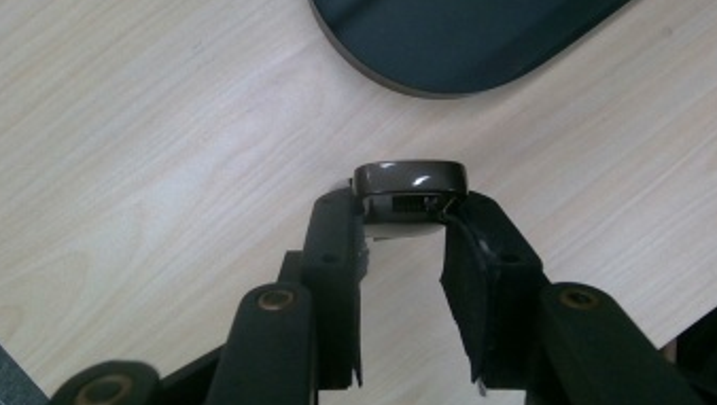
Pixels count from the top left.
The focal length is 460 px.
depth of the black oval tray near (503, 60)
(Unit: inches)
~9.9 in
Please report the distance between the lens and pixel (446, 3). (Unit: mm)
~247 mm
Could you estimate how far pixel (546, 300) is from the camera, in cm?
~7.1 cm
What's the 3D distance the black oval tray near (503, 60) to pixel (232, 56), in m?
~0.148 m
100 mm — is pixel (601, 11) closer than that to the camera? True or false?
False
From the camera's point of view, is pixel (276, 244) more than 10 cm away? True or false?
True
